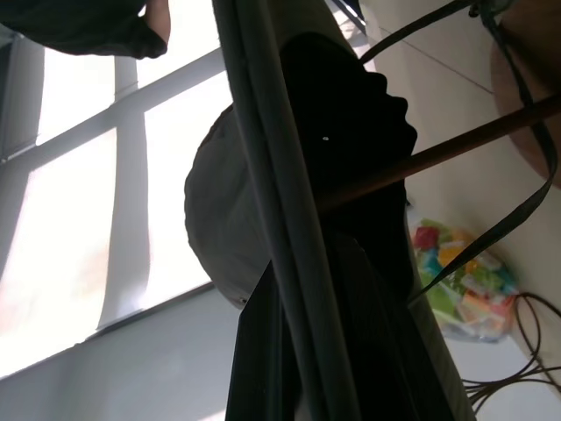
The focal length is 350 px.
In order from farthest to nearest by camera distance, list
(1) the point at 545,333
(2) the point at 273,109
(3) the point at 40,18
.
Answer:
(3) the point at 40,18 → (1) the point at 545,333 → (2) the point at 273,109

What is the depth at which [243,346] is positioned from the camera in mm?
66

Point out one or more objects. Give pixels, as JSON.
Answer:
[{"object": "slanted rod", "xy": [456, 149]}]

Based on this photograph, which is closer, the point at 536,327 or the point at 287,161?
the point at 287,161

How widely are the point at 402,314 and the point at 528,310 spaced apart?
1.664 ft

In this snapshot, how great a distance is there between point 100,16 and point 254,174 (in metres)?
1.084

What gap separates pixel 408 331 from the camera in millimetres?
66

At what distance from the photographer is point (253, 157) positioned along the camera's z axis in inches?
2.53

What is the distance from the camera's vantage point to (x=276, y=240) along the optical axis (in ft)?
0.206

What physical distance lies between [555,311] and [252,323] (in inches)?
18.68

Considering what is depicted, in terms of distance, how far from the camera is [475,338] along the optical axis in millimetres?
513

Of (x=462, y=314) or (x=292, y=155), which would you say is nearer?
(x=292, y=155)

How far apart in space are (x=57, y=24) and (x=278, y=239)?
3.689 ft

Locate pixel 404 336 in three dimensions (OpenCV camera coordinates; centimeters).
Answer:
(2.3, 2.3, 6.5)

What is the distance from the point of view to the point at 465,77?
326 mm

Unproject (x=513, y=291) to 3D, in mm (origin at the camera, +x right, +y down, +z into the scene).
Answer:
(315, 108, 463)

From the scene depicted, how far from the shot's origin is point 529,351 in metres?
0.512

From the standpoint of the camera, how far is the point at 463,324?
1.622 feet
